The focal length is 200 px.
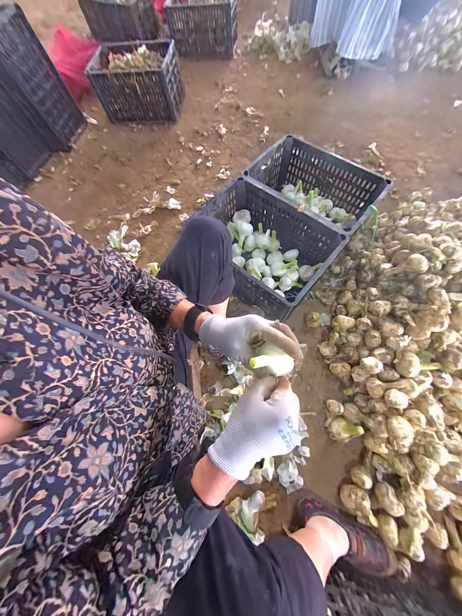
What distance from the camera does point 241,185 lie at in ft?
2.271

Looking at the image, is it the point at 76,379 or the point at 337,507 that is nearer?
the point at 76,379

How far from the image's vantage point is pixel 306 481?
1.891 ft

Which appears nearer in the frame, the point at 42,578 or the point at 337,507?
the point at 42,578

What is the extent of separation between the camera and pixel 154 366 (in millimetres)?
289

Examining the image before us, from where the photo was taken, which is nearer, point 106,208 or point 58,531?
point 58,531

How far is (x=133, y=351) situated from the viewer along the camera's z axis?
0.850 feet

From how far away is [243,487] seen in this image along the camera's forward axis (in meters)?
0.580

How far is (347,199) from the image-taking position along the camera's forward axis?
0.787 metres

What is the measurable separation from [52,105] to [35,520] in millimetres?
1569

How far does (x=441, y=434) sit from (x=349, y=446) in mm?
220

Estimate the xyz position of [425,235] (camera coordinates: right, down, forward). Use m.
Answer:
(0.572, -0.213, 0.584)

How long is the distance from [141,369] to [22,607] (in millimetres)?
186

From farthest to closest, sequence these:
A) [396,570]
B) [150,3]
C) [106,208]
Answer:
[150,3] → [106,208] → [396,570]

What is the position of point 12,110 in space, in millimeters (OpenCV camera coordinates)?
(-976, -880, 883)

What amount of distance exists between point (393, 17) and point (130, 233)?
1.672 m

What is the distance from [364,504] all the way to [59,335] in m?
0.760

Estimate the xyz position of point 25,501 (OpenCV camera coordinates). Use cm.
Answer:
(-15.4, 14.5, 14.8)

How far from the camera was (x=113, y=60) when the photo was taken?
0.893m

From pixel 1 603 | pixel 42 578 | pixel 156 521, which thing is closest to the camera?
pixel 1 603

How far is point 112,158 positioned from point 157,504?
4.583 feet

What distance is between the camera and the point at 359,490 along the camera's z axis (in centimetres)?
52.5

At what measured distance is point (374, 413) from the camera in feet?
1.764
